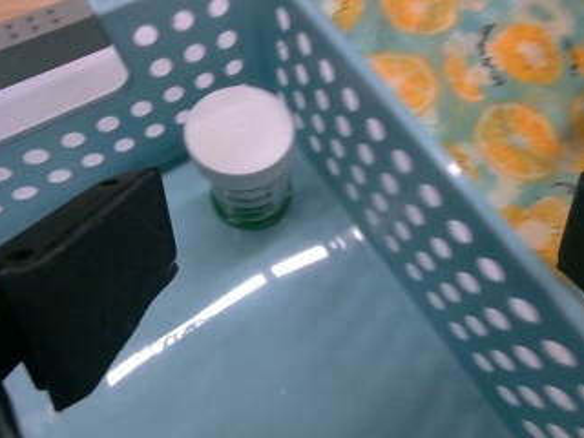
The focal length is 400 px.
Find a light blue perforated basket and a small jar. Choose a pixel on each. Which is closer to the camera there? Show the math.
Light blue perforated basket: pixel (561, 385), depth: about 12.2 cm
Small jar: pixel (238, 128), depth: about 14.8 cm
Comparison: 12.2 < 14.8
Answer: light blue perforated basket
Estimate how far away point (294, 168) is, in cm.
20.3
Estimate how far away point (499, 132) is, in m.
0.222
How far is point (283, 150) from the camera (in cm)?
14.6
